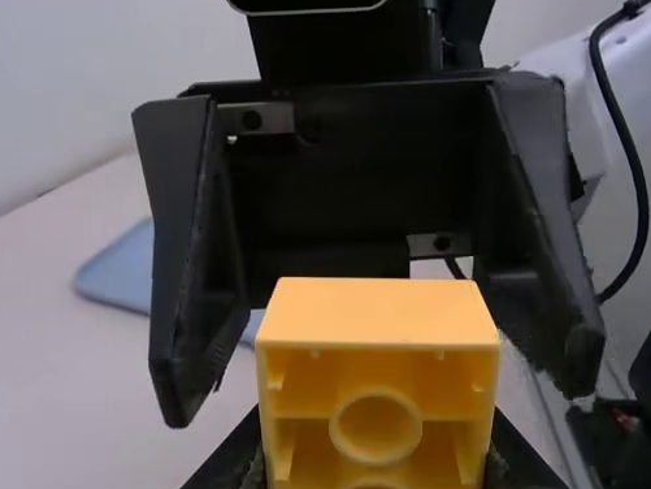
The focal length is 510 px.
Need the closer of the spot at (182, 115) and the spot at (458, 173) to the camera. The spot at (182, 115)
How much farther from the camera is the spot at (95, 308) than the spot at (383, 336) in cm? 46.8 centimeters
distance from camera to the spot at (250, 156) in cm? 14.7 centimeters
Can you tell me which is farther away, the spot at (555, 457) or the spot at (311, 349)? The spot at (555, 457)
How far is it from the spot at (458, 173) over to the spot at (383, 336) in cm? 9.4 centimeters
